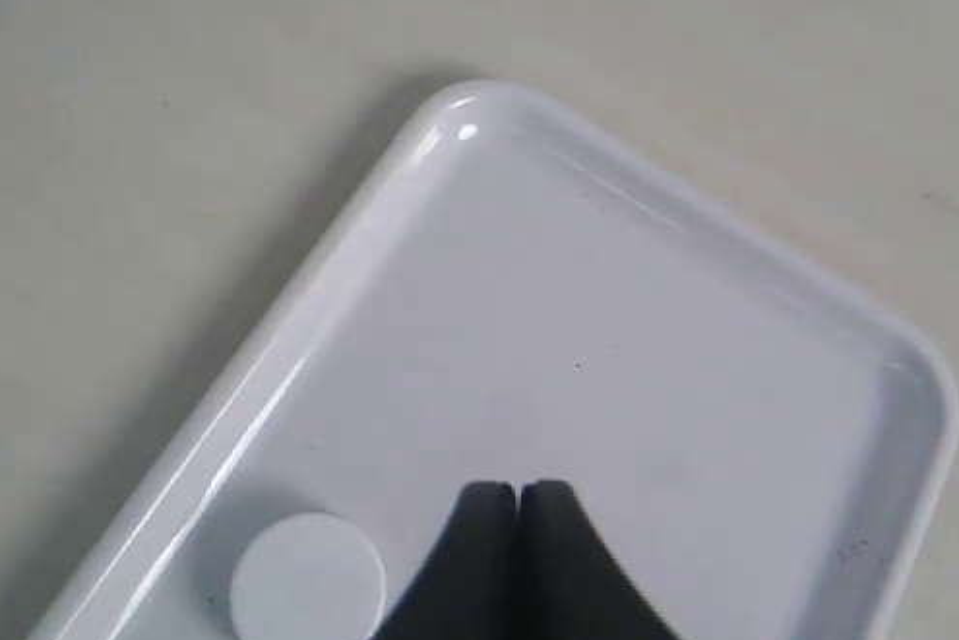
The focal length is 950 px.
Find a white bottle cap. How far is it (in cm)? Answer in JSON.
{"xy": [310, 576], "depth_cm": 25.0}
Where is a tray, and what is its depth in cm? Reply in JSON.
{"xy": [525, 307], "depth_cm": 29.1}
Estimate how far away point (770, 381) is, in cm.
30.0
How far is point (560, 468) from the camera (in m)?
0.278
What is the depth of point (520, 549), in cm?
9.8
